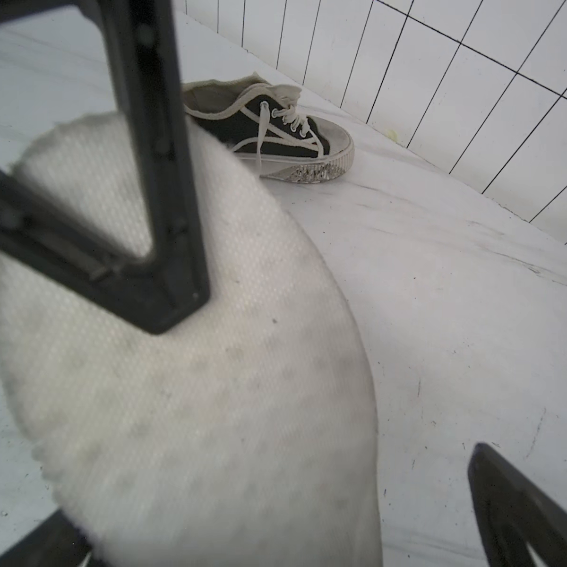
Where does the insole at (x=185, y=393) sit laterally compared with the fingertips (cm)?
Left 2.7 centimeters.
Could you estimate how far the insole at (x=185, y=393) is from the camera (cm)?
6.9 centimeters.
The insole at (x=185, y=393): how far above or below the gripper axis, as the wrist camera sees it (cm)?
Up 3.7 centimeters.
